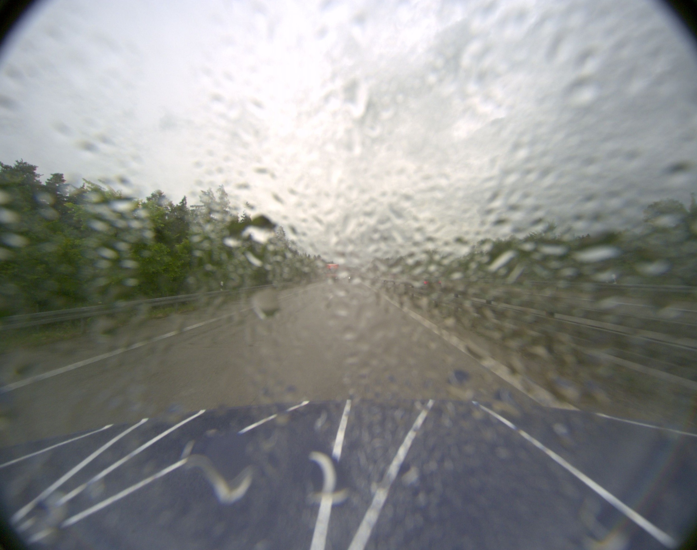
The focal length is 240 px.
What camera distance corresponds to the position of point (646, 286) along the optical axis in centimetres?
1319

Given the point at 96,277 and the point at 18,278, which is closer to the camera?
the point at 18,278

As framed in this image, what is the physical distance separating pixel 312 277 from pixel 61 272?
6092cm

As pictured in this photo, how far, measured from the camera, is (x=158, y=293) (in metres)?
14.0

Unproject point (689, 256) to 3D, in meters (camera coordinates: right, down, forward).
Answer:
(18.81, -1.18, 13.55)

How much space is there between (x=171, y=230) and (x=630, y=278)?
27906mm

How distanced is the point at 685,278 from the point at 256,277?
33.8 meters

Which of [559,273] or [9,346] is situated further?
[559,273]

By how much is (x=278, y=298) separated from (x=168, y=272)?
22.6ft

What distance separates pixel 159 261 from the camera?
42.7ft

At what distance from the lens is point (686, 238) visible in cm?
1367

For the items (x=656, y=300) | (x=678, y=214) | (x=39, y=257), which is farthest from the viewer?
(x=678, y=214)

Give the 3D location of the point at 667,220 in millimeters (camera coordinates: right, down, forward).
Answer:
(19037, -3439, 14675)

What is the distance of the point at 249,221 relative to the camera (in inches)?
2832

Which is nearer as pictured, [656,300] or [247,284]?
[656,300]

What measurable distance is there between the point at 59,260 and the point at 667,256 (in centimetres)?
2960

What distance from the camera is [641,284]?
14.2 metres

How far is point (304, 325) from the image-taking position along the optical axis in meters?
8.15

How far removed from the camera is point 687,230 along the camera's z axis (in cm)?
1403

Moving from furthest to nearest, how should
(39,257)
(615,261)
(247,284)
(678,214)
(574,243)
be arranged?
(247,284) → (574,243) → (615,261) → (678,214) → (39,257)

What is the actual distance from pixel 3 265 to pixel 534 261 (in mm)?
35895

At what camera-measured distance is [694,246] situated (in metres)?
13.5

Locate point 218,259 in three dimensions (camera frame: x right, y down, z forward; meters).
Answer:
(-10.61, -1.46, 19.73)
